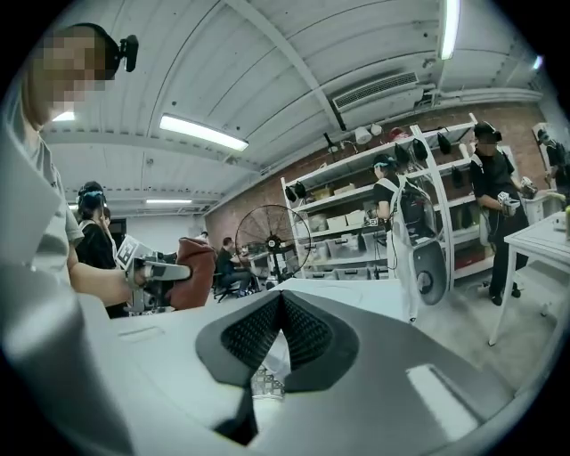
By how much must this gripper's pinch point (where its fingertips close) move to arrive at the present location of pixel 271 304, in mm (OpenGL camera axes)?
(-4, -6, 13)

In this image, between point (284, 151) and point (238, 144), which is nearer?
point (238, 144)

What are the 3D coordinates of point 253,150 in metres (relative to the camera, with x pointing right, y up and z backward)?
(-0.655, 1.541, -2.476)

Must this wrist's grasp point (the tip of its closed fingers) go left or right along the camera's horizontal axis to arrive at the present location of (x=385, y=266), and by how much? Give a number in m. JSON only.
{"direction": "right", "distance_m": 1.218}

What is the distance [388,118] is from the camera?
1.48 m

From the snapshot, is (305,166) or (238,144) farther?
(305,166)

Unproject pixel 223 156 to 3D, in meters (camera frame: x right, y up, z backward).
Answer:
(-1.214, 1.390, -2.333)

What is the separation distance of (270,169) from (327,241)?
2155mm

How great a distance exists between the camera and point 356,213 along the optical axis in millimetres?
1576

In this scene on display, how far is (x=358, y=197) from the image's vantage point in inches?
69.29

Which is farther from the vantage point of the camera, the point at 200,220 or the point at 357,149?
the point at 200,220

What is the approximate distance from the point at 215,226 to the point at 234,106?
399.9cm

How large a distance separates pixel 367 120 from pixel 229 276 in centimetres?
369.2

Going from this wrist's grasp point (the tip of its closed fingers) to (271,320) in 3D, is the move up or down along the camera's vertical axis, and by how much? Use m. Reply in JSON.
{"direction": "down", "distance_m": 0.019}

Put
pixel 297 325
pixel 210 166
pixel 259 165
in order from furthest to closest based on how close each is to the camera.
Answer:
pixel 259 165
pixel 210 166
pixel 297 325

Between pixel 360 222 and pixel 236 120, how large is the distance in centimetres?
222.7

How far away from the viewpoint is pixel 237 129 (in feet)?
5.83

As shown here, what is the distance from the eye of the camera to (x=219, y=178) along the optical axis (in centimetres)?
318.2

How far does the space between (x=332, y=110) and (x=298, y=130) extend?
2.298ft

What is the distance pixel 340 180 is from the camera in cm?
207.1

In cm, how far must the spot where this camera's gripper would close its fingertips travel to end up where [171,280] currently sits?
23.0

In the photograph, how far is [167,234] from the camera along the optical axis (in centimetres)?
369.7

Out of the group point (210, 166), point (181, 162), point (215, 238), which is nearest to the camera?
point (181, 162)

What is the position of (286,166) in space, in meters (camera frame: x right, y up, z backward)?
(0.015, 1.315, -2.803)

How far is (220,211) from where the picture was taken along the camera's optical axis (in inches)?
171.10

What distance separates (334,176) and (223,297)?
122.14 inches

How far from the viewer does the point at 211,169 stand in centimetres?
269.3
